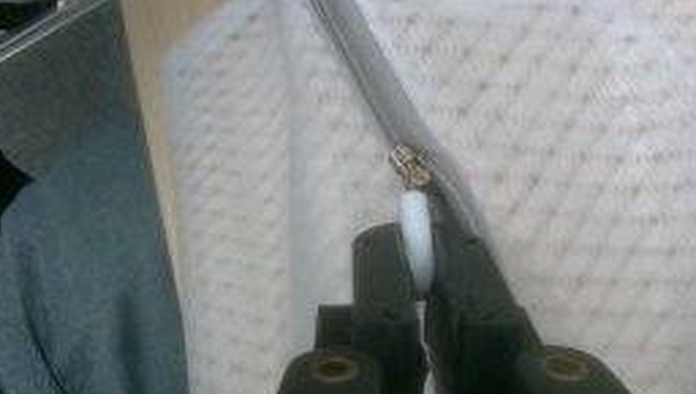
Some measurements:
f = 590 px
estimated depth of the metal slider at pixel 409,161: 125 millimeters
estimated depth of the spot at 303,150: 156 millimeters
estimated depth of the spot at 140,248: 232 millimeters
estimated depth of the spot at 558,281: 132 millimeters
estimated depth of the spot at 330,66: 154 millimeters
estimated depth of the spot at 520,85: 149 millimeters
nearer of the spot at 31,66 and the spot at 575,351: The spot at 575,351
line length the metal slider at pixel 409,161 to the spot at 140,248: 145 millimeters
